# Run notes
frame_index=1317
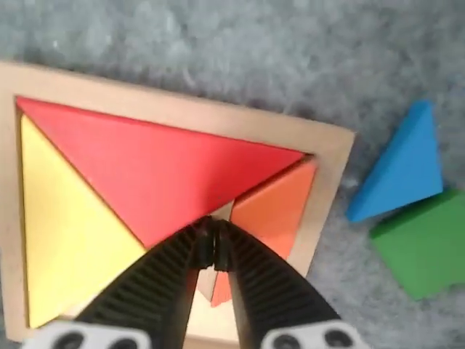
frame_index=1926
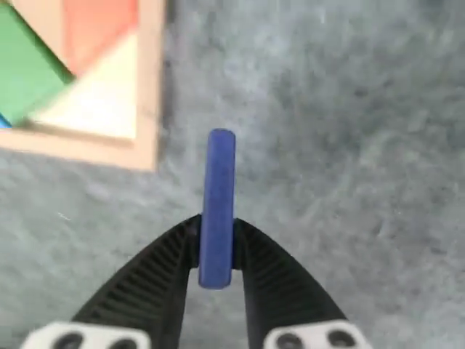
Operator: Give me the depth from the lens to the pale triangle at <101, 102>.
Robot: 0.146 m
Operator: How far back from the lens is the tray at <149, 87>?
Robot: 0.137 m
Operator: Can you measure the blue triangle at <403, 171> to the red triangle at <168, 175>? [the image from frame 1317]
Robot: 0.082 m
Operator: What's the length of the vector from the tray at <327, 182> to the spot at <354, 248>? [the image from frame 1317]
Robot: 0.037 m
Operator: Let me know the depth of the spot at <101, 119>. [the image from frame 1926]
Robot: 0.150 m
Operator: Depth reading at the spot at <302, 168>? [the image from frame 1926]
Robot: 0.159 m
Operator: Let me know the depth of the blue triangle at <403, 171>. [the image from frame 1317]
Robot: 0.113 m
